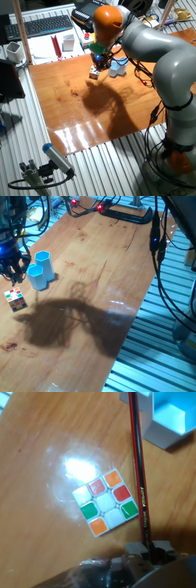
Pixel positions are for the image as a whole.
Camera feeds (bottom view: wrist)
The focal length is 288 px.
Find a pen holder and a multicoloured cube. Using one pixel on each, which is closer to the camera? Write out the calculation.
Pen holder: at (181, 401), depth ≈ 33.8 cm
Multicoloured cube: at (106, 502), depth ≈ 29.9 cm
Comparison: 29.9 < 33.8
Closer: multicoloured cube
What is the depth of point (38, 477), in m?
0.36
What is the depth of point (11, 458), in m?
0.36
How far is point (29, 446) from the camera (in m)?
0.36
